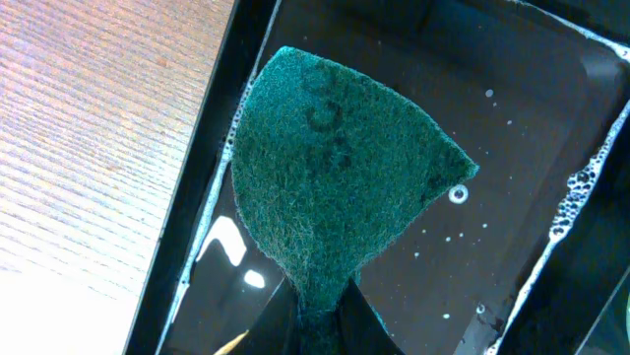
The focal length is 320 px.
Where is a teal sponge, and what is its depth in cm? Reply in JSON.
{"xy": [346, 162], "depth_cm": 8.0}
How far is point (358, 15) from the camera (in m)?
0.14
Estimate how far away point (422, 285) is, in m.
0.17
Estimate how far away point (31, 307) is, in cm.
17.3
